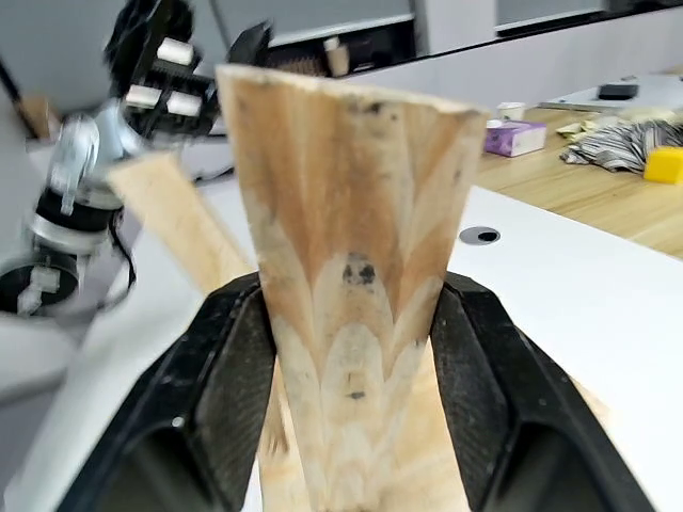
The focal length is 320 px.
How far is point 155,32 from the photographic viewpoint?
0.211 m

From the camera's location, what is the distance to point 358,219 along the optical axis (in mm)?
61

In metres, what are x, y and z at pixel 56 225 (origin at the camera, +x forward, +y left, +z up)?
(0.300, 0.271, 0.037)

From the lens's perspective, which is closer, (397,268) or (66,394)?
(397,268)

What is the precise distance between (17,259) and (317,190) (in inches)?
15.01

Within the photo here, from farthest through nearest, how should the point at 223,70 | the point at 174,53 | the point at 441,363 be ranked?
1. the point at 174,53
2. the point at 441,363
3. the point at 223,70

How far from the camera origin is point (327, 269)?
6.6cm

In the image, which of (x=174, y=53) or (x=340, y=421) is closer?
(x=340, y=421)

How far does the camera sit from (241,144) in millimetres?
59

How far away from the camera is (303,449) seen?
4.24 inches

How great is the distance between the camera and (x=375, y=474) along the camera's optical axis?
112 mm

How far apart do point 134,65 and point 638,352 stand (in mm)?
456

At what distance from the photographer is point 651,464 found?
0.699 ft

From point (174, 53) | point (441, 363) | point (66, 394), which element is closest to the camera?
point (441, 363)

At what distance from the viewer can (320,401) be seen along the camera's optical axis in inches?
3.49

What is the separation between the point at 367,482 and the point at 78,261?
0.355 m

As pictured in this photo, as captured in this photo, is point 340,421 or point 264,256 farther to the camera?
point 340,421

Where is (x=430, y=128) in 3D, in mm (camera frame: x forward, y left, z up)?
(57, -14, 24)

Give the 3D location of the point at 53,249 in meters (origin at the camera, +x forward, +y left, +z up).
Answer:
(0.304, 0.278, 0.016)

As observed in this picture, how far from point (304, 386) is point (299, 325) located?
0.022 metres

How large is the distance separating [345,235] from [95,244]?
367mm

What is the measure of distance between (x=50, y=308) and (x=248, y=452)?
0.383m

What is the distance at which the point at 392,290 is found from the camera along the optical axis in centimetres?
6.9
